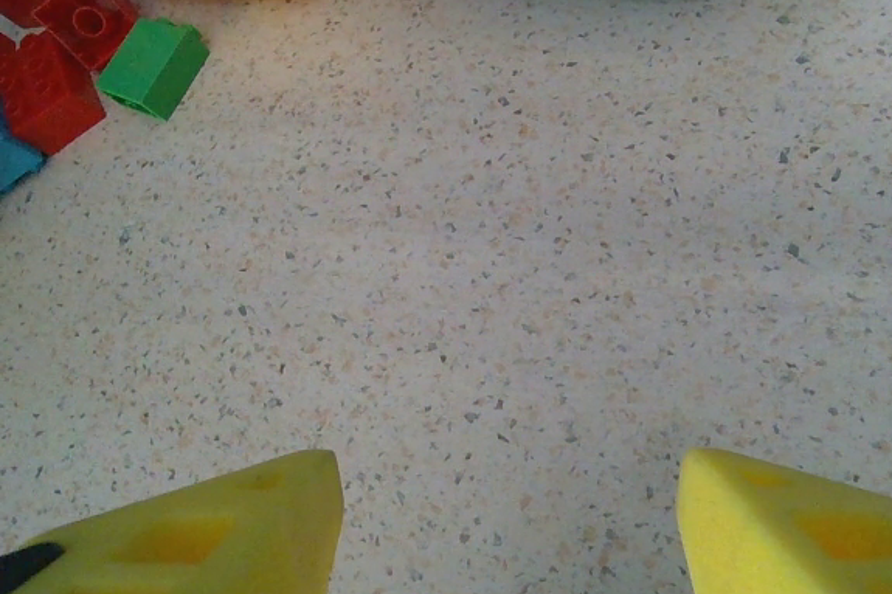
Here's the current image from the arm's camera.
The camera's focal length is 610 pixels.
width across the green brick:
3.5cm
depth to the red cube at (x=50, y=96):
26.5cm
